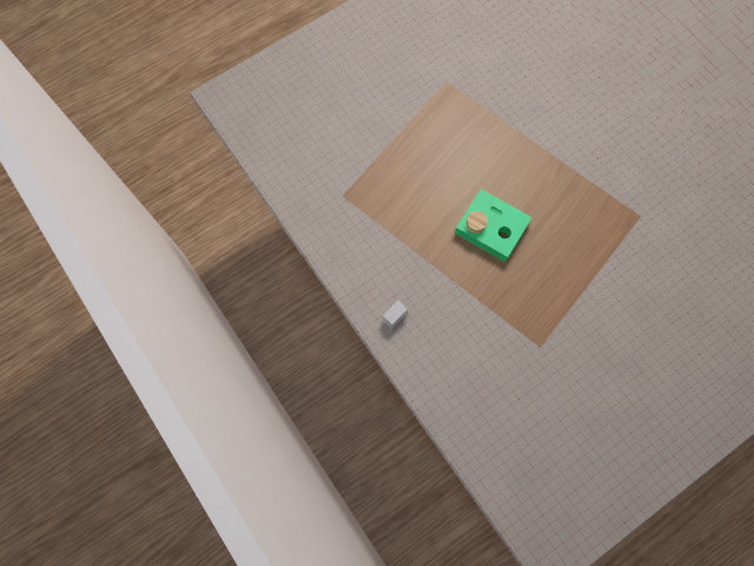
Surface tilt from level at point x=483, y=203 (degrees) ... 1
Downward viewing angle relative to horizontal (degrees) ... 73
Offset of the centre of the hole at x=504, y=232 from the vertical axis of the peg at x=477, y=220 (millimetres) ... 51
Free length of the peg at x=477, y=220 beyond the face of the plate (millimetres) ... 16
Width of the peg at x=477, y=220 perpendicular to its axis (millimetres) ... 35
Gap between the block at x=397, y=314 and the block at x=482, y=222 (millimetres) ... 167
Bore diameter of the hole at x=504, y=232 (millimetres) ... 23
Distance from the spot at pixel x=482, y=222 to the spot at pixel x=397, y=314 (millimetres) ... 217
